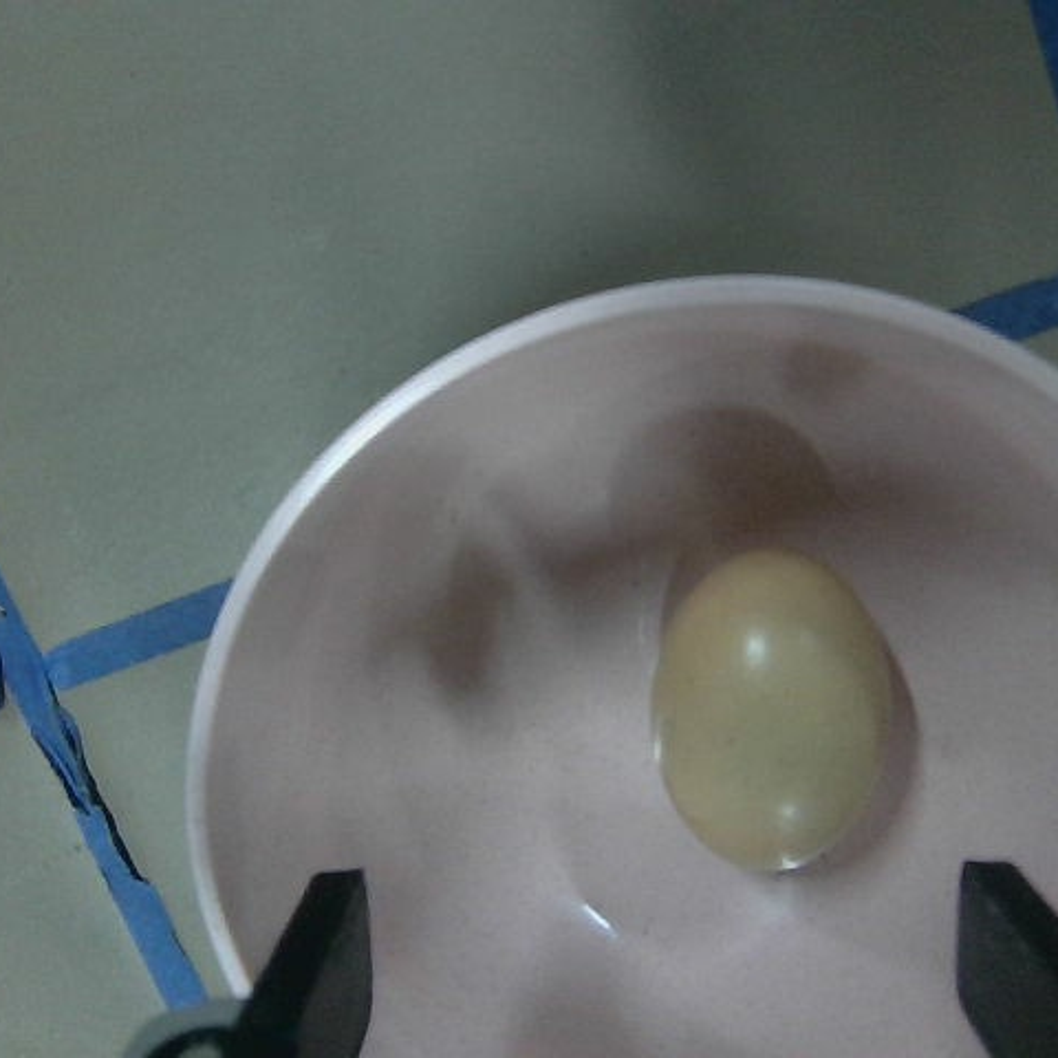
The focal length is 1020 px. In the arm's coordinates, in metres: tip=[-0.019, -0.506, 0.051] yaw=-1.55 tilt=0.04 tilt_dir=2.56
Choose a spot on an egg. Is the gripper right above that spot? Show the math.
Egg: pixel (774, 695)
Spot straight below the gripper: (645, 782)
Gap right in the picture: about 0.021 m
Gap up in the picture: about 0.029 m
Picture right, in the arm's axes = (cos(yaw), sin(yaw)) = (cos(-1.55), sin(-1.55)) = (0.021, -1.000)
Picture up, in the arm's axes = (-sin(yaw), cos(yaw)) = (1.000, 0.021)
Move = gap right * picture right + gap up * picture up = 0.021 * (0.021, -1.000) + 0.029 * (1.000, 0.021) = (0.029, -0.020) m
Goal = tip + move = (-0.019, -0.506) + (0.029, -0.020) = (0.010, -0.526) m
Length of the move = sqrt(0.029^2 + (-0.020)^2) = 0.035 m
Lined up (within 0.02 m)? 0.035 >= 0.02, so no
